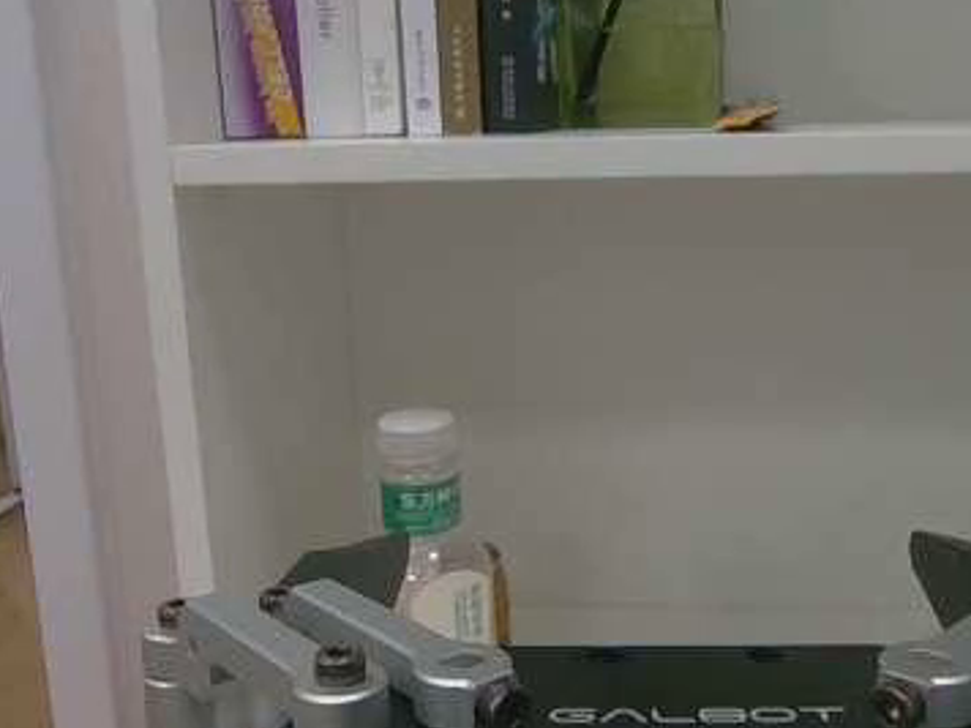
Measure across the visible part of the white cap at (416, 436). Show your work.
Physical size ~ 3.9 cm
Edge pixels: (377, 436), (456, 436)
Size in pixels = 456 - 377 = 79 px
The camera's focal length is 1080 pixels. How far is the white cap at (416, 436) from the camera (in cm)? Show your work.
Distance = focal length * physical size / size in pixels = 1080 * 3.9 / 79 = 53.3 cm
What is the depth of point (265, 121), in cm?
54.2
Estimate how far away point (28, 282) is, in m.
0.762
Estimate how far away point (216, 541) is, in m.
0.533
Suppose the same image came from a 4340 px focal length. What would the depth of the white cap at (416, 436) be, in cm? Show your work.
Distance = focal length * physical size / size in pixels = 4340 * 3.9 / 79 = 214.3 cm
